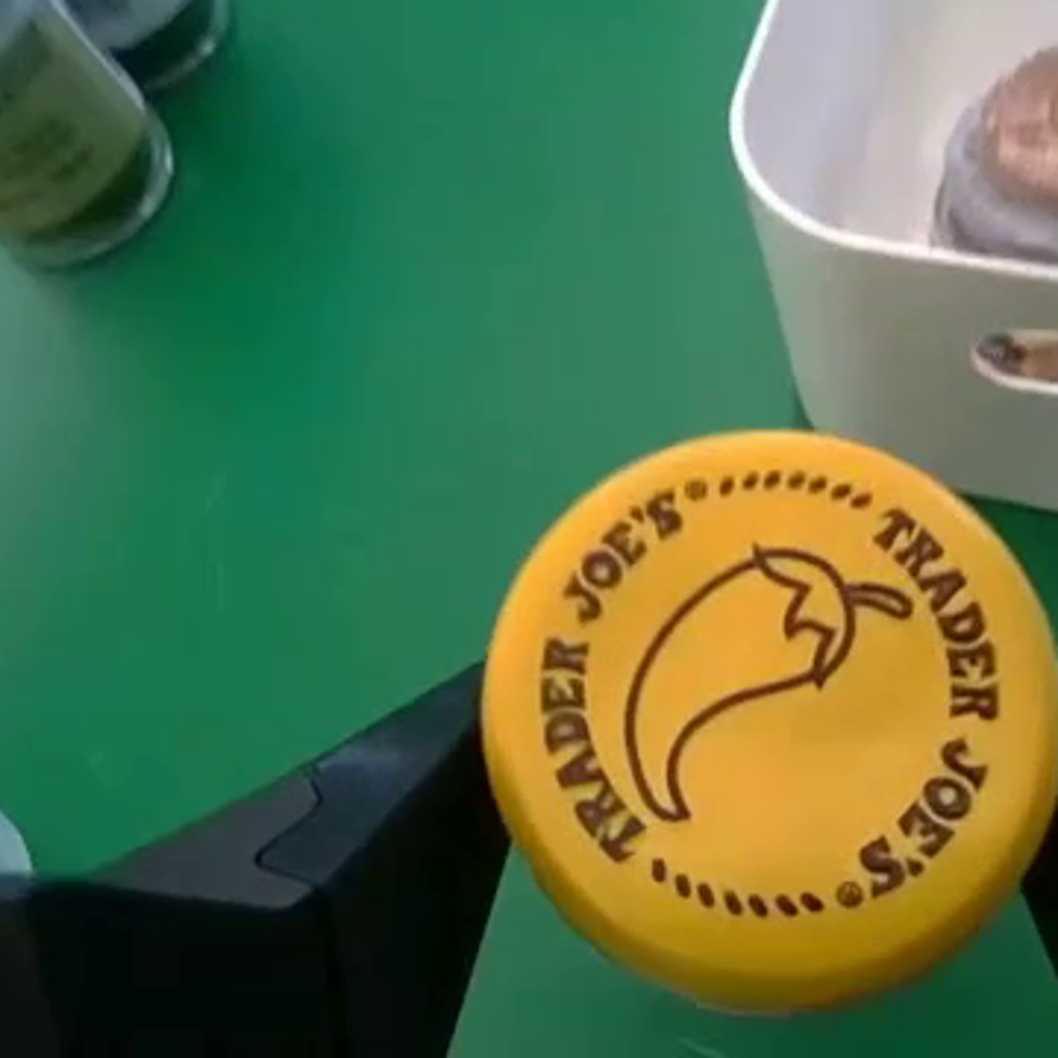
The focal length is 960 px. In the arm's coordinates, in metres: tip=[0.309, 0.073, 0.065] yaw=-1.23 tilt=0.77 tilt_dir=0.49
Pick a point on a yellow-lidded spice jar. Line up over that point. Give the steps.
Yellow-lidded spice jar: at (774, 715)
Spot straight below the gripper: (745, 704)
Gap right in the picture ≈ 0.004 m
Gap up in the picture ≈ -0.009 m
Picture right, in the arm's axes = (cos(yaw), sin(yaw)) = (cos(-1.23), sin(-1.23)) = (0.334, -0.942)
Picture up, in the arm's axes = (-sin(yaw), cos(yaw)) = (0.942, 0.334)
Move = gap right * picture right + gap up * picture up = 0.004 * (0.334, -0.942) + (-0.009) * (0.942, 0.334) = (-0.007, -0.007) m
Target = tip + move = (0.309, 0.073) + (-0.007, -0.007) = (0.302, 0.066) m
Length of the move = sqrt((-0.007)^2 + (-0.007)^2) = 0.010 m
Lined up before the move (within 0.02 m)? 0.010 < 0.02, so yes
